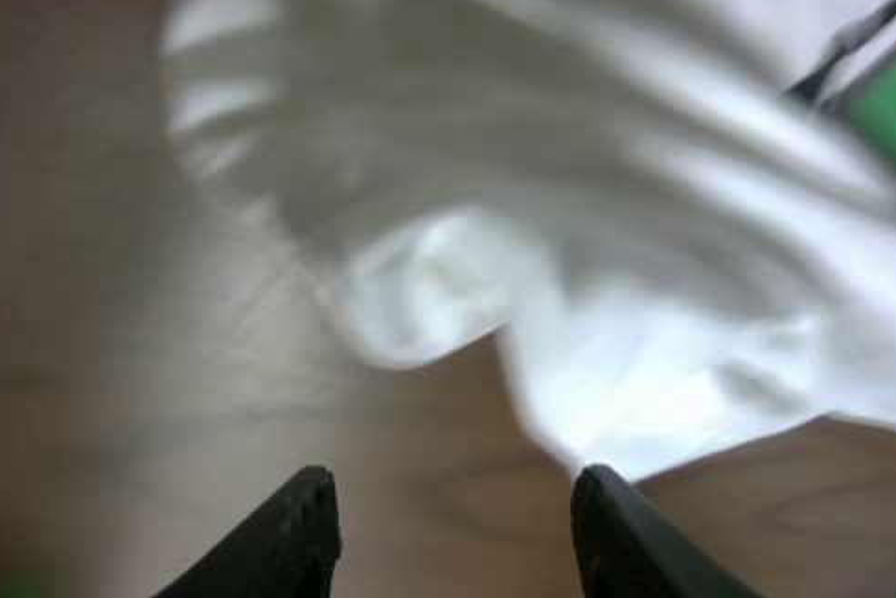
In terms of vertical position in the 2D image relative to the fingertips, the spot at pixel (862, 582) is further down.
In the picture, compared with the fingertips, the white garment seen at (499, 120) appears higher.
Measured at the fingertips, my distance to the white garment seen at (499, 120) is 3.7 in.
